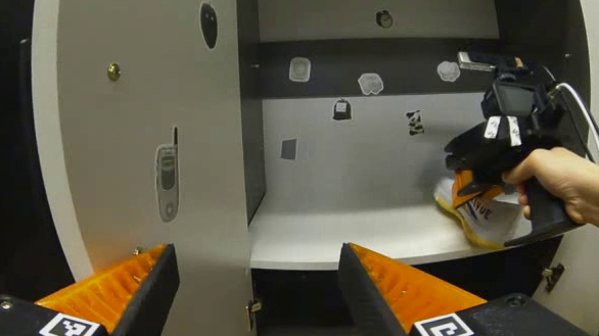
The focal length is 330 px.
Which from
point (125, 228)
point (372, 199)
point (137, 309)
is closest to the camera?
point (137, 309)

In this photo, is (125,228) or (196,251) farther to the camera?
(196,251)

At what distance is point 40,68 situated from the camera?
8.9 cm

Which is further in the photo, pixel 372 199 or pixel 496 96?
pixel 372 199

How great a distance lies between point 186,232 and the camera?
0.689ft

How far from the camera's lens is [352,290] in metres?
0.14

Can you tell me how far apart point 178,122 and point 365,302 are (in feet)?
0.52

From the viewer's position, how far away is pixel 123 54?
13.0cm

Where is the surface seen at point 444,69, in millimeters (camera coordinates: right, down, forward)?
(281, -196, 553)

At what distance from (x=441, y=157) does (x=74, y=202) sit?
63.1 cm

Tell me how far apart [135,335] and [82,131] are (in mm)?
92

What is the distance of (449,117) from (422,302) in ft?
1.85

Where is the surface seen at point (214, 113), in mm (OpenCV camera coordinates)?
(-69, -49, 256)

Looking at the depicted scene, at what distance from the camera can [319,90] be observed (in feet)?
1.87

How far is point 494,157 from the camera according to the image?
0.29m

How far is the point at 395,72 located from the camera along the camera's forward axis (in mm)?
557

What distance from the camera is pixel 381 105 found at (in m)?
0.58

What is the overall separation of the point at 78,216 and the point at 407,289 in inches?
5.23

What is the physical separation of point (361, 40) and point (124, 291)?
0.56 m

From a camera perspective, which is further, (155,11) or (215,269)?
(215,269)

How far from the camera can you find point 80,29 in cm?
9.8

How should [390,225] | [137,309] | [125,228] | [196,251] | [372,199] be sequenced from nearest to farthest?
[137,309] → [125,228] → [196,251] → [390,225] → [372,199]

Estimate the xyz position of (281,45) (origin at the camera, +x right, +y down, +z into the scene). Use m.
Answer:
(-0.029, -0.245, 0.540)
